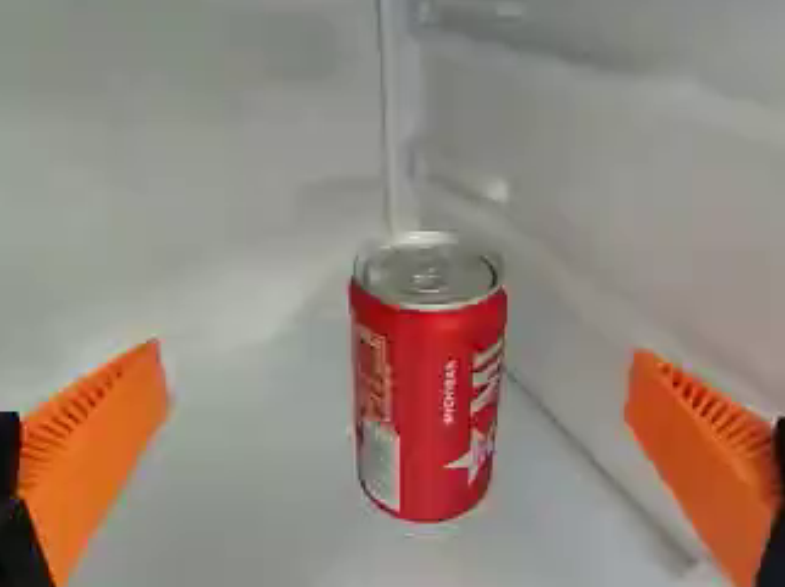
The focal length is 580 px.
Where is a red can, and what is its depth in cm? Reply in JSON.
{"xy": [425, 293], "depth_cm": 19.6}
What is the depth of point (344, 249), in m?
0.364
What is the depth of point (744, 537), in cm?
12.2
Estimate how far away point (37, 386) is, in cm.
31.0
